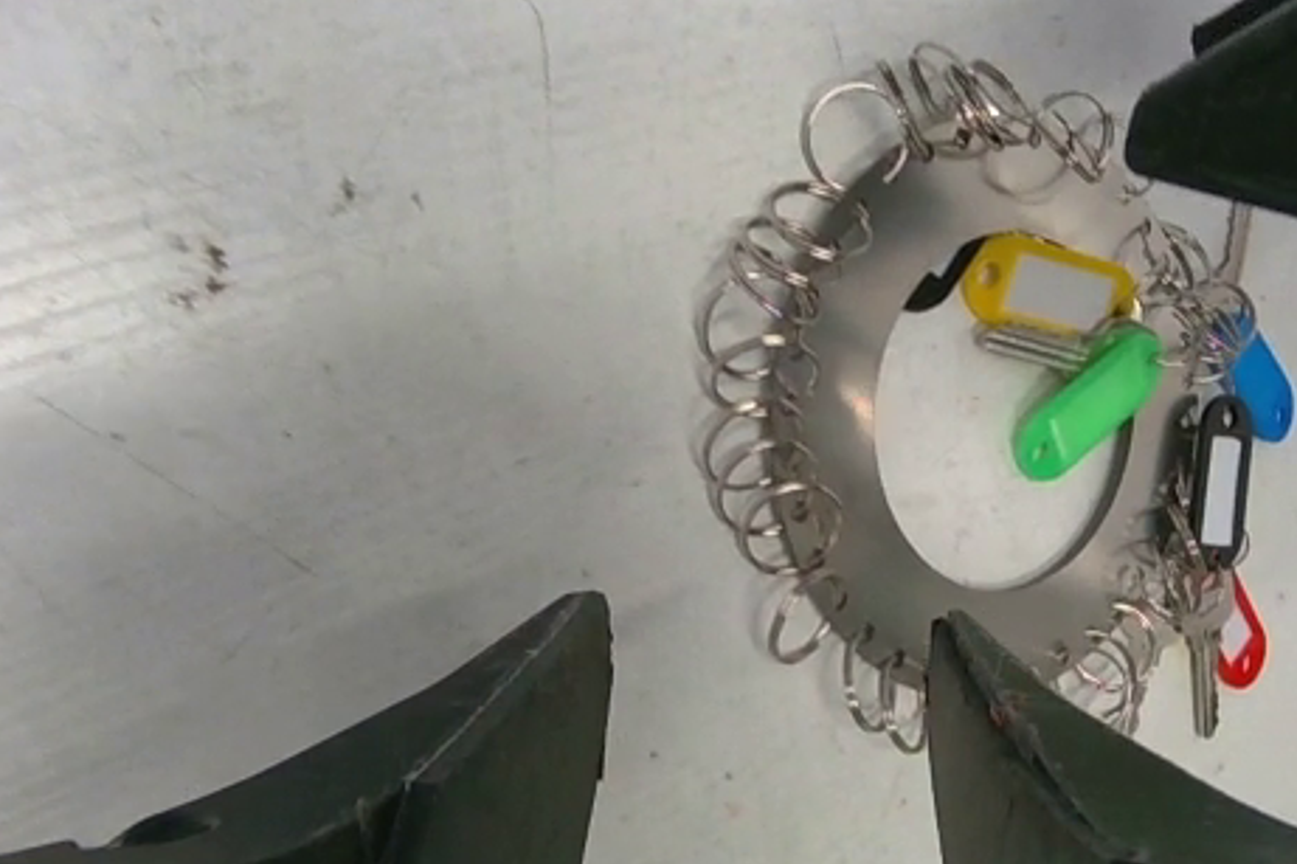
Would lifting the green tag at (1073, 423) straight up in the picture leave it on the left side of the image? No
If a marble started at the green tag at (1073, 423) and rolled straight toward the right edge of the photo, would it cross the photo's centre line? No
